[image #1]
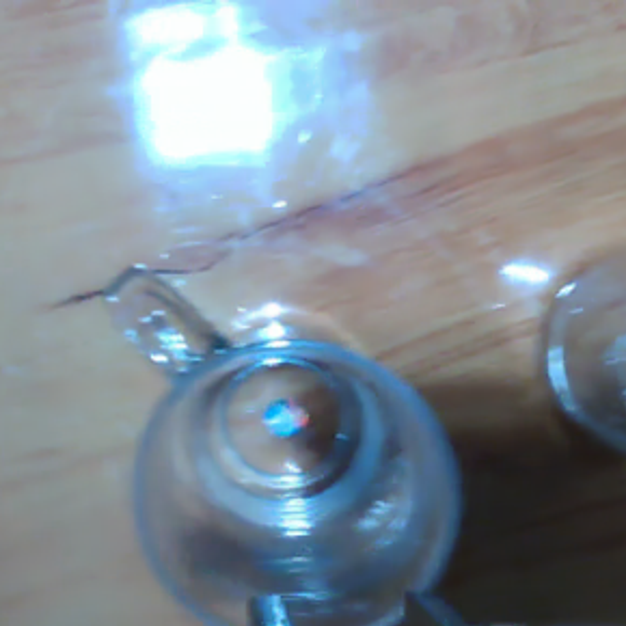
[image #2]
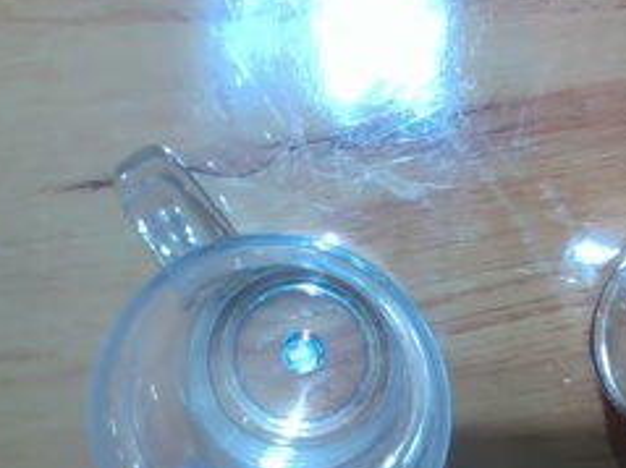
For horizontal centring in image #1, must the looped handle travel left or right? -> Right.
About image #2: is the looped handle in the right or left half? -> Left.
